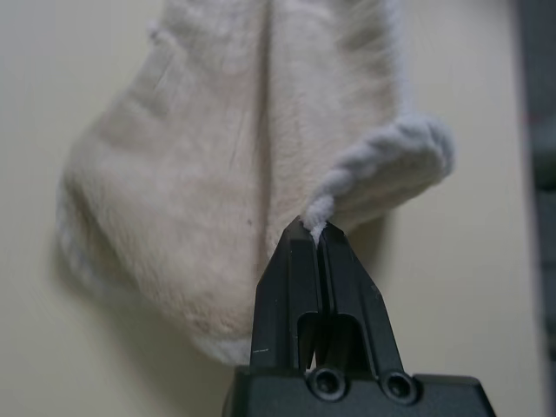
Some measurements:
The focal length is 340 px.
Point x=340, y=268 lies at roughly 10.9 centimetres from the camera.
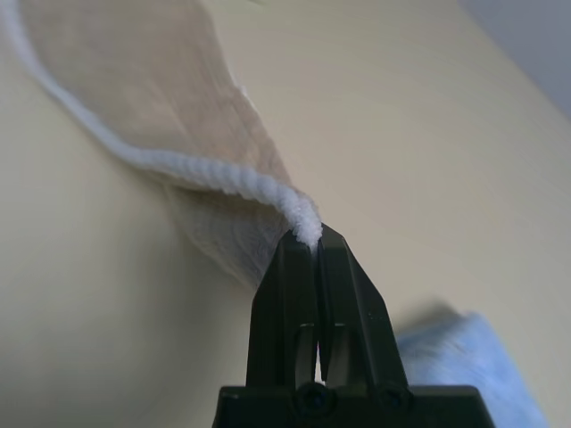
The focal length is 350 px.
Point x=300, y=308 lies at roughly 8.5 centimetres from the camera.
